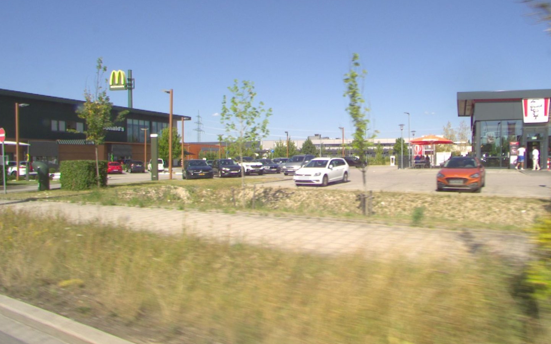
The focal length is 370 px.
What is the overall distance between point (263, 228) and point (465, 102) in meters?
30.6

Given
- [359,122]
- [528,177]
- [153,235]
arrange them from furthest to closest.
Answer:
[528,177] → [359,122] → [153,235]

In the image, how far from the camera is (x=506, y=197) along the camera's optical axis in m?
13.6

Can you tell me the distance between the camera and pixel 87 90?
1903 cm

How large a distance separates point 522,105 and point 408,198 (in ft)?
71.1

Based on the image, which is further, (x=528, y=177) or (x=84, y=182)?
(x=528, y=177)

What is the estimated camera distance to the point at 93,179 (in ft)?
64.1

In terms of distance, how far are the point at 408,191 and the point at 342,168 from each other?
17.7ft

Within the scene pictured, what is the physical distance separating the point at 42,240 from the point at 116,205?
578 centimetres

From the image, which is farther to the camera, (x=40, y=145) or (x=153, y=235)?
(x=40, y=145)

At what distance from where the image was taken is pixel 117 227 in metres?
7.93

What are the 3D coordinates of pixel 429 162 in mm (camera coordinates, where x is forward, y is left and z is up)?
(39507, -16876, 1019)

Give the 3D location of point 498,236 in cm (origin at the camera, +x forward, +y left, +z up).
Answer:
(626, -393, -110)

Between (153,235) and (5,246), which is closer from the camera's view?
(5,246)

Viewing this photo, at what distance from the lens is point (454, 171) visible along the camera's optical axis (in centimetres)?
1538

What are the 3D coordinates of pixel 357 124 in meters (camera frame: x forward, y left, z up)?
(11.86, -2.66, 1.50)

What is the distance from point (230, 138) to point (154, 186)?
6420 mm

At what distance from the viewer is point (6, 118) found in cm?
4755

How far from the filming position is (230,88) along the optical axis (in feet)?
50.3

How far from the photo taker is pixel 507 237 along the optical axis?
6.21 metres

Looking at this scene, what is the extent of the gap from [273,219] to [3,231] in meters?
5.20

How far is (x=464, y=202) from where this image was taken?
13712mm

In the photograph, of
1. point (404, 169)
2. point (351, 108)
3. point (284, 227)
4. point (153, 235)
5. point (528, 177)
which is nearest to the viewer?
point (153, 235)
